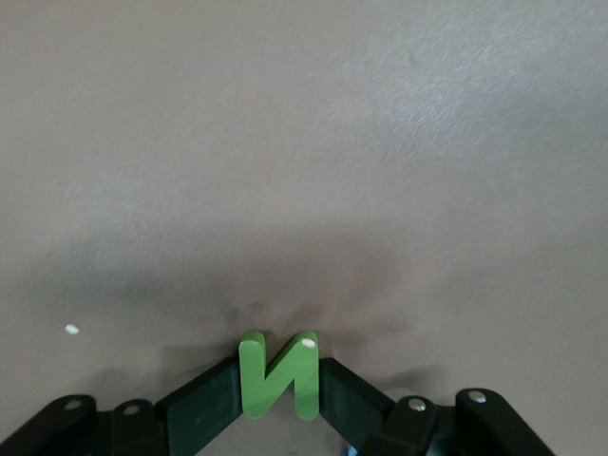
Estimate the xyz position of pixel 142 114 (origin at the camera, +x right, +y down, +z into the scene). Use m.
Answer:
(-0.062, -0.043, 0.137)

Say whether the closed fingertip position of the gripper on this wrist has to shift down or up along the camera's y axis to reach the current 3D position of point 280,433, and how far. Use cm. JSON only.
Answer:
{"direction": "down", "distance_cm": 2.4}

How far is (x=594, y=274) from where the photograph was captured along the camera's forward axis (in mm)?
136

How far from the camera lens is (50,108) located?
5.44 inches

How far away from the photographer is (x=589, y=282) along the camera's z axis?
0.137 meters

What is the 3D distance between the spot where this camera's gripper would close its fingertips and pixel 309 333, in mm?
33

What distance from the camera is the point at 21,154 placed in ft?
0.461

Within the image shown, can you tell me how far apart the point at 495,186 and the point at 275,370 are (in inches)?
4.17

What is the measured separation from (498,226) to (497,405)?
63 millimetres

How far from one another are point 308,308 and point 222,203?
0.170 feet

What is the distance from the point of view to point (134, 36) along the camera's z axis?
0.440 ft

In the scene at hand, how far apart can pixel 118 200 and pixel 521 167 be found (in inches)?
5.97

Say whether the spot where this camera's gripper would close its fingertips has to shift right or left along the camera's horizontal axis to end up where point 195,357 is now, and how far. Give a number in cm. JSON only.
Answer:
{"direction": "left", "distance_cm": 3.4}

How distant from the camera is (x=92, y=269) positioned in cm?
14.4

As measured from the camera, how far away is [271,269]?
0.141m

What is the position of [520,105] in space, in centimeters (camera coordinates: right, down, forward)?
(7.7, -4.5, 13.1)

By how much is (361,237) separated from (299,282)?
1.15 inches

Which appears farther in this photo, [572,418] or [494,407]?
[572,418]

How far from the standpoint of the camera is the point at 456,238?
0.137 meters

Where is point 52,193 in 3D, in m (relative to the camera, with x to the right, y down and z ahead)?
(-0.099, -0.014, 0.142)

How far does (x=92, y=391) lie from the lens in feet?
0.493

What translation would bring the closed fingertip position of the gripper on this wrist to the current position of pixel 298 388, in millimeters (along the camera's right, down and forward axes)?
(8, 0, -26)

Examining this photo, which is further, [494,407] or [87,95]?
[87,95]
